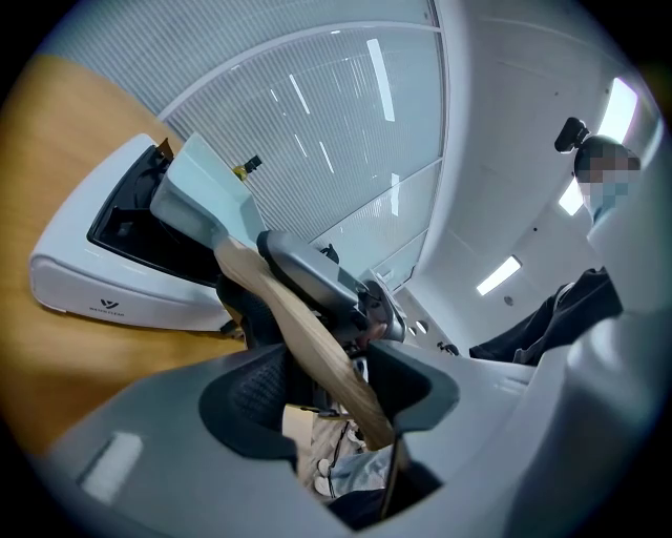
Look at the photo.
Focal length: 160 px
> Not the pixel distance, the real one: how far is pixel (x=410, y=280) from pixel (x=402, y=256)?
A. 1.99 metres
B. 2.92 metres
A
> Roughly how far is pixel (x=406, y=231) from pixel (x=387, y=184) in the actual scene?
A. 0.91 metres
B. 0.65 metres
A
> From the camera's point of view, is pixel (x=402, y=256) or pixel (x=410, y=280) farther away?
A. pixel (x=402, y=256)
B. pixel (x=410, y=280)
B
> Which is farther out, pixel (x=406, y=129) or pixel (x=445, y=194)?
A. pixel (x=406, y=129)
B. pixel (x=445, y=194)
B
> Which one is more distant from the lens: pixel (x=279, y=186) or pixel (x=387, y=184)?
A. pixel (x=279, y=186)
B. pixel (x=387, y=184)
B
> Estimate, in the real 3D scene, the distance from pixel (x=445, y=194) to pixel (x=406, y=129).
A. 1.31 metres
B. 0.73 metres
A
